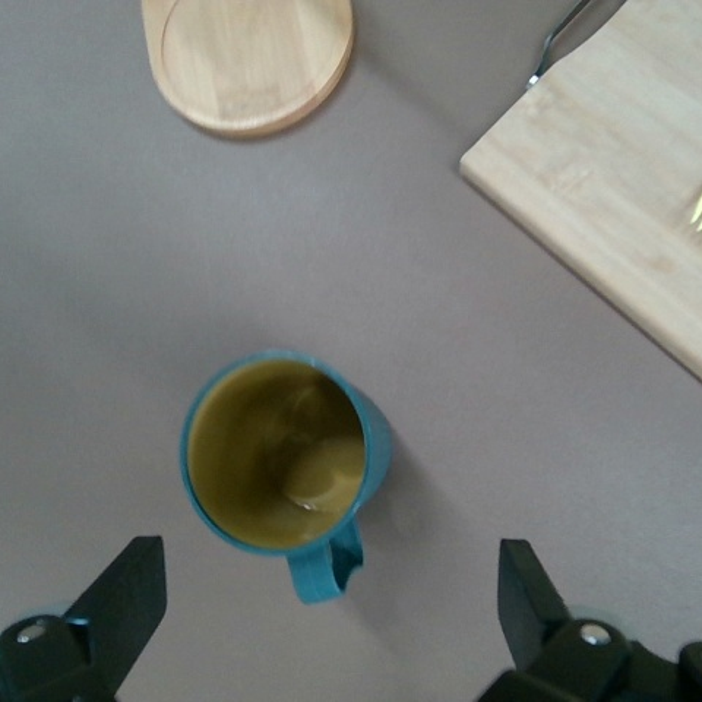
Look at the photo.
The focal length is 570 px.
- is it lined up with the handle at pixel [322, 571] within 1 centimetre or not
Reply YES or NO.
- NO
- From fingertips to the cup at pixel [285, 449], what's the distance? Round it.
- About 7 inches
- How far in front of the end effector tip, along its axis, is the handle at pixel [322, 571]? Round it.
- About 3 inches
